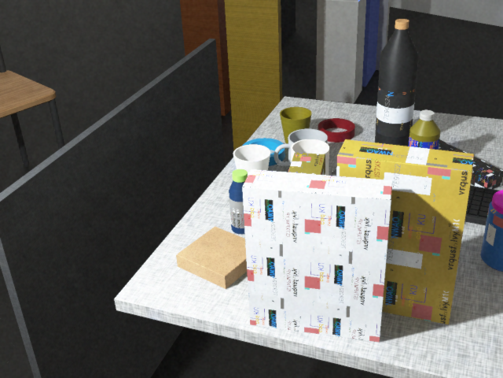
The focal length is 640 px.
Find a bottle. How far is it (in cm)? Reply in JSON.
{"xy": [397, 87], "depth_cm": 147.9}
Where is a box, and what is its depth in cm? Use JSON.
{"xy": [417, 221], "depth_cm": 96.2}
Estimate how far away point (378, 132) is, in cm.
156.6
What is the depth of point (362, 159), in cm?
94.1
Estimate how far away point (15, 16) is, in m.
5.269
